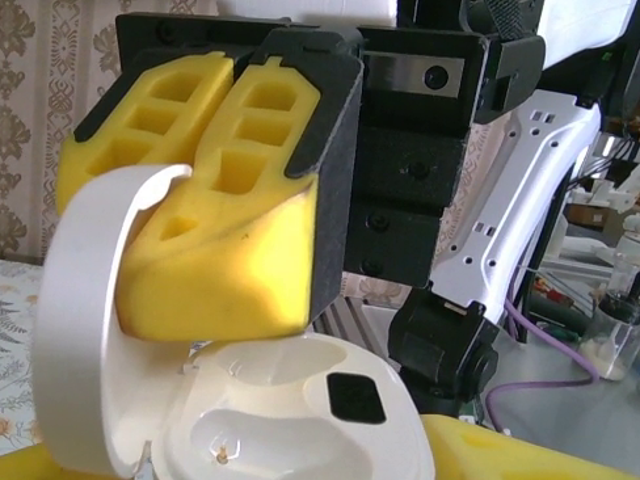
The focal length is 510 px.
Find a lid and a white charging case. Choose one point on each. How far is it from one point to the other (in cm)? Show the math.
Lid: at (78, 391), depth ≈ 6.2 cm
White charging case: at (287, 446), depth ≈ 7.0 cm
Offset in the image plane ≈ 2.8 cm
Depth offset = 7.0 - 6.2 = 0.8 cm
Straight-line distance = √(offset in the image plane² + depth offset²) = √(2.8² + 0.8²) = 2.9 cm
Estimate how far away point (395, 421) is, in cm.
7.4
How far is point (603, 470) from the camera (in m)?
0.069
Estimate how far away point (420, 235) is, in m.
0.142
